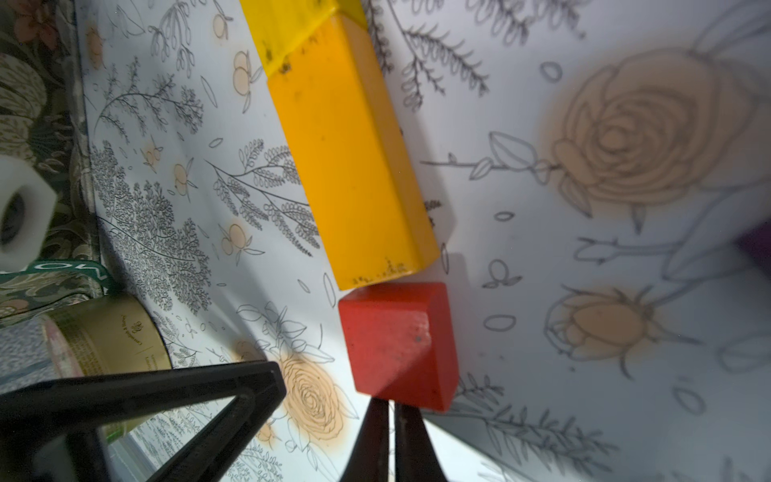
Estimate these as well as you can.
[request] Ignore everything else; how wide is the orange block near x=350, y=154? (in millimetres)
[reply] 31
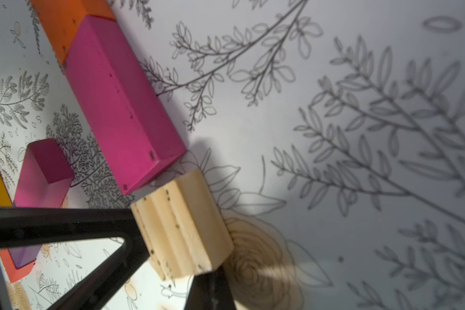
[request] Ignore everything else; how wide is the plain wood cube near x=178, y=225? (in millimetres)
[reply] 30
